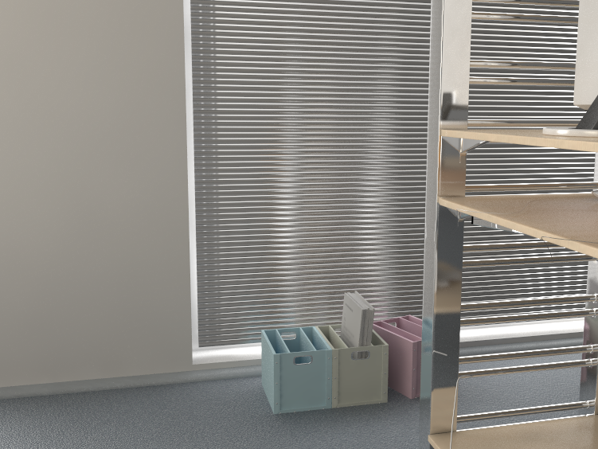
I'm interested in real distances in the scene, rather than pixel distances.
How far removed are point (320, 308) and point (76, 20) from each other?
1277mm

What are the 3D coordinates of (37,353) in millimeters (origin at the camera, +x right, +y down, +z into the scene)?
(-853, 420, 2363)

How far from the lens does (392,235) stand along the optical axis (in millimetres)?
2630

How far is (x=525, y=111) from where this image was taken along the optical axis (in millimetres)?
2662

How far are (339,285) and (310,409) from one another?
55cm

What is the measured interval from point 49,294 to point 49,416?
387mm

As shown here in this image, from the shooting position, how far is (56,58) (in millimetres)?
2230

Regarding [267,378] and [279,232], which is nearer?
[267,378]

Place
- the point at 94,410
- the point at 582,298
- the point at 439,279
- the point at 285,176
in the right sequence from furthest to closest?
1. the point at 285,176
2. the point at 94,410
3. the point at 582,298
4. the point at 439,279

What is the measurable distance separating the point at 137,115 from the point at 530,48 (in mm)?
1466

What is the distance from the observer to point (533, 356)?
5.90 ft

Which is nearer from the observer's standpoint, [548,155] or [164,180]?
[164,180]

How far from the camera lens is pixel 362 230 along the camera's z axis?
2596mm

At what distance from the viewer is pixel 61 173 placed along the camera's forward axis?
2.29 metres

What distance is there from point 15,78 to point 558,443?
6.12 ft

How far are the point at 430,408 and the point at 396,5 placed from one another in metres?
1.44

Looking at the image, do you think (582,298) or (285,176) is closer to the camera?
(582,298)

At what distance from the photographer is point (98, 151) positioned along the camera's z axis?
7.54ft

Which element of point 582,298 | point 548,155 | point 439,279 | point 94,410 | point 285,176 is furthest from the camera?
point 548,155

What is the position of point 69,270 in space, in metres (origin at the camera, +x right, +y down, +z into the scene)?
(-0.74, 0.15, 2.34)

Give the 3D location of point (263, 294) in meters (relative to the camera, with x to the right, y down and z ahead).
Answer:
(-0.13, 0.25, 2.56)

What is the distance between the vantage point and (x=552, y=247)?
5.78ft

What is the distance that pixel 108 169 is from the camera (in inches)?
91.1
